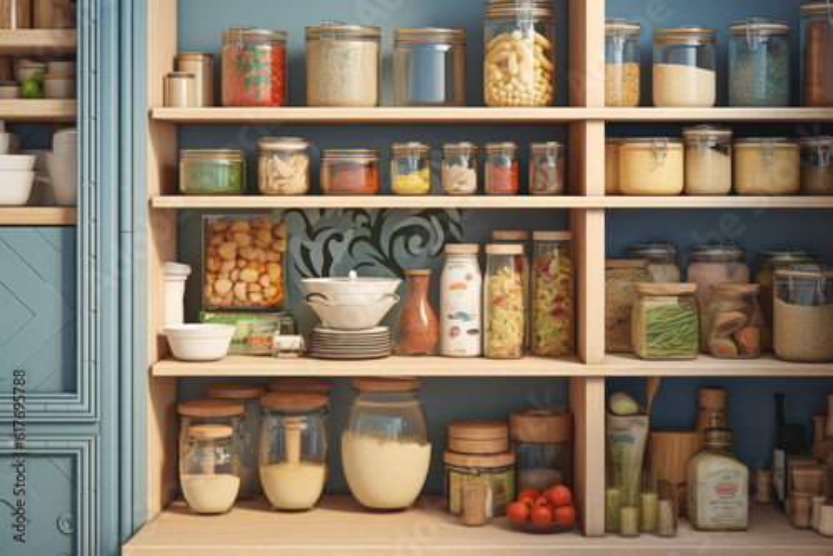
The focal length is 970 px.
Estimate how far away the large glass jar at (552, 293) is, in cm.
251.0
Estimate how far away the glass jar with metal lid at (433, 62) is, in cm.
245.1
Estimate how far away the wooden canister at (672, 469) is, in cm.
254.1
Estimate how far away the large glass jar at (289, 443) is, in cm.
248.8
